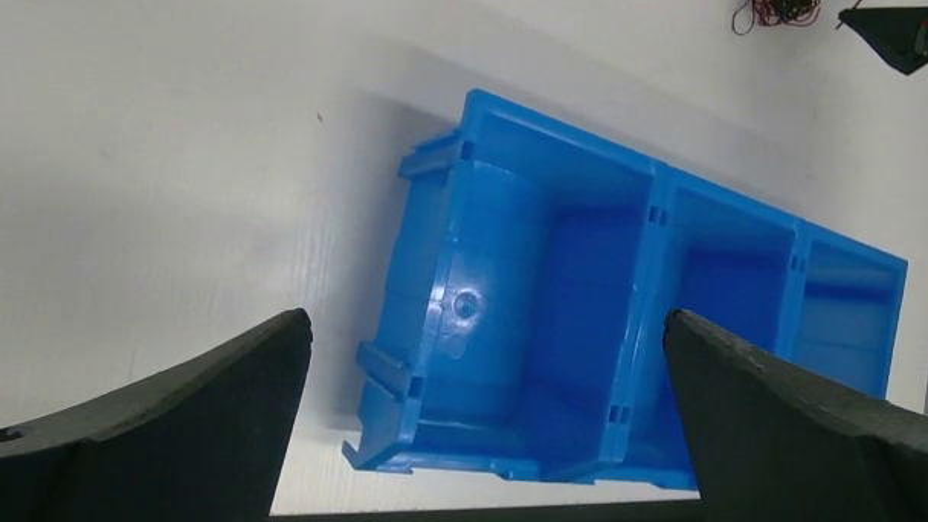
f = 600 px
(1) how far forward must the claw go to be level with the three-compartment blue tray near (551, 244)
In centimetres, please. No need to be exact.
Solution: 23 centimetres.
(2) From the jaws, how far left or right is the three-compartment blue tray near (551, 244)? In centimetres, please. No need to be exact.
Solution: Right: 5 centimetres.
